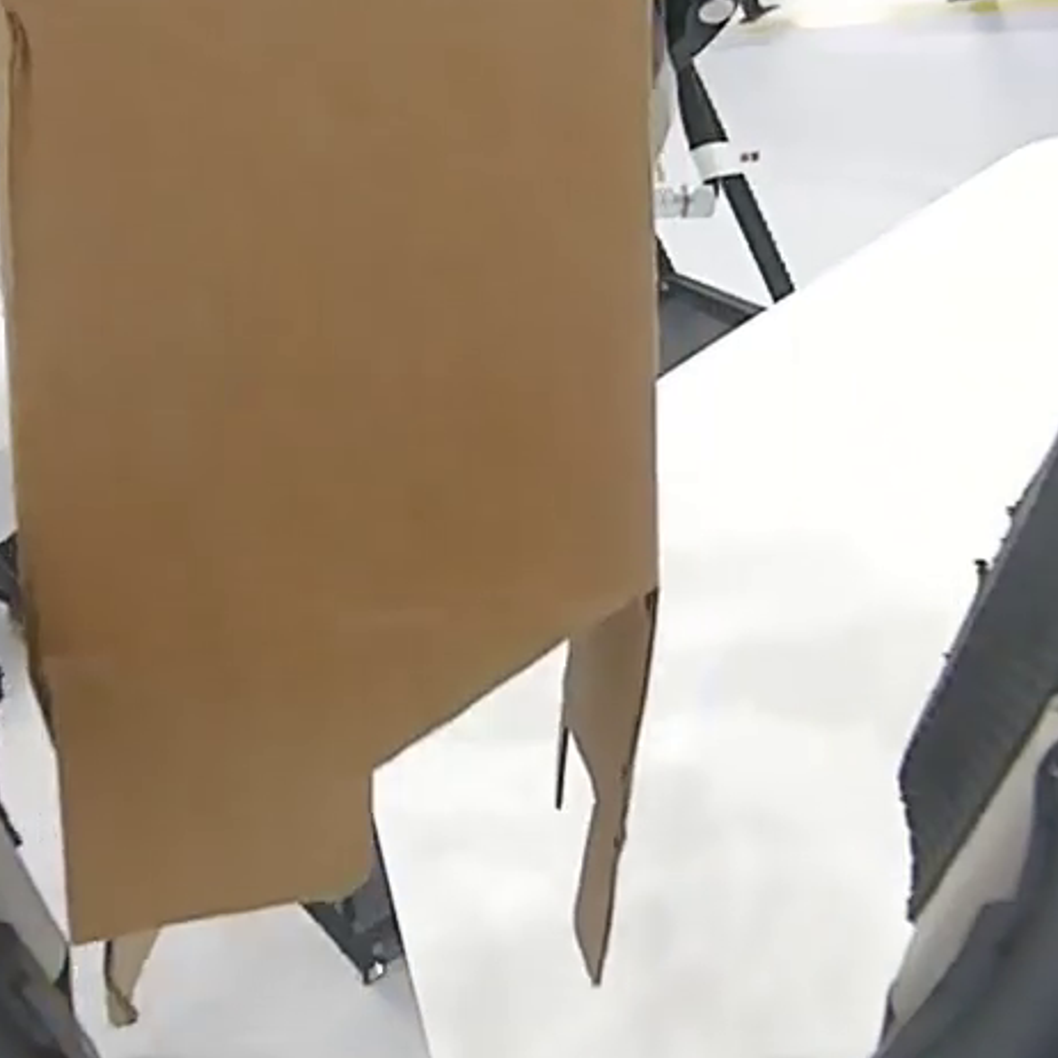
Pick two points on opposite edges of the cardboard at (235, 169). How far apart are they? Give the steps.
Actual size ≈ 7.4 cm
Endpoints: (0, 172), (650, 164)
Apparent size = sqrt((650 - 0)^2 + (172 - 164)^2) = 650 px
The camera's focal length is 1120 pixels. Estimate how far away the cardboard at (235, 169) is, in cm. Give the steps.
Distance = focal length * actual size / apparent size = 1120 * 7.4 / 650 = 12.8 cm
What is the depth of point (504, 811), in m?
0.470
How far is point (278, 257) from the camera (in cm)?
12.7
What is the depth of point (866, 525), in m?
0.510
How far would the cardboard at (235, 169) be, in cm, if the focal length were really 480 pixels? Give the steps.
Distance = focal length * actual size / apparent size = 480 * 7.4 / 650 = 5.5 cm
